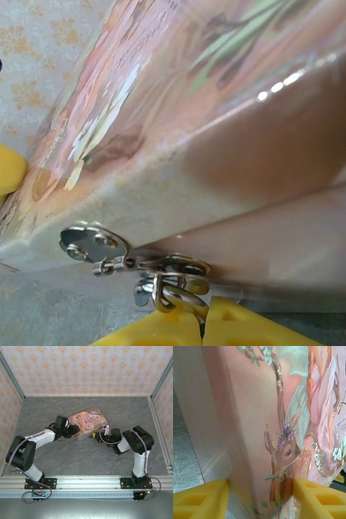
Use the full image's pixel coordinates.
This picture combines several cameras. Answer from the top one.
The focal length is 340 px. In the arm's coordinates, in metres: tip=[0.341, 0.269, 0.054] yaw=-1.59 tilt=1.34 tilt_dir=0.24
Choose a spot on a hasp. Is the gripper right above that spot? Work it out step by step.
Hasp: at (94, 242)
Where the gripper would land: (205, 317)
Gap right in the image ≈ 0.005 m (measured in the arm's xy plane; from this camera angle, the point appears left of the landing spot)
Gap up in the image ≈ 0.004 m
Image right, in the arm's axes = (cos(yaw), sin(yaw)) = (cos(-1.59), sin(-1.59)) = (-0.019, -1.000)
Image up, in the arm's axes = (-sin(yaw), cos(yaw)) = (1.000, -0.019)
Move = gap right × image right + gap up × image up = 0.005 × (-0.019, -1.000) + 0.004 × (1.000, -0.019) = (0.004, -0.005) m
Target = tip + move = (0.341, 0.269) + (0.004, -0.005) = (0.345, 0.264) m
Distance to move = √(0.004² + (-0.005)²) = 0.006 m
Lined up (within 0.02 m)? 0.006 < 0.02, so yes
